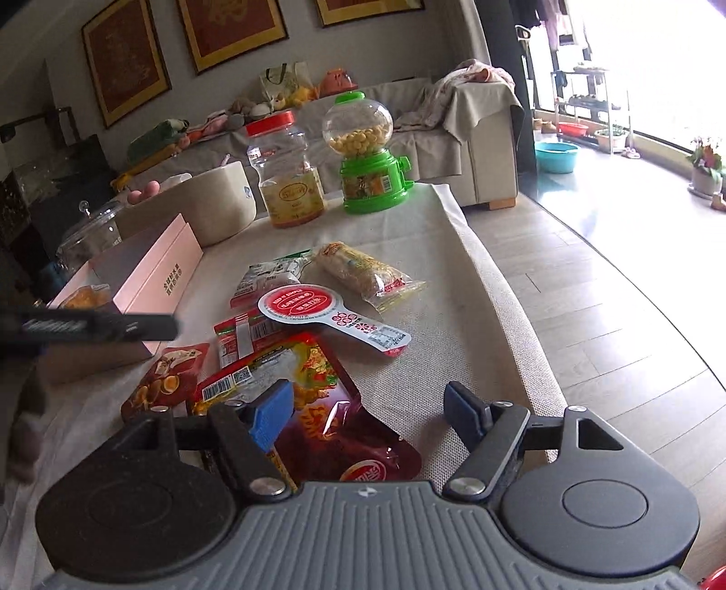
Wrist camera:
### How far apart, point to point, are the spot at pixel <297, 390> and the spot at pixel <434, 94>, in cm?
Around 165.6 cm.

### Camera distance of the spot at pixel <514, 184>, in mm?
That's 1500 mm.

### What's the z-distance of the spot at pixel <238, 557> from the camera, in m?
Estimated at 0.037 m.

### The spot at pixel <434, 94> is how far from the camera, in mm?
The camera is 1375 mm from the spot at pixel <434, 94>.

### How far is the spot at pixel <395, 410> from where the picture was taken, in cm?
16.8 cm, roughly.

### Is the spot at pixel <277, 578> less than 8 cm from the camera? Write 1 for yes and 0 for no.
1

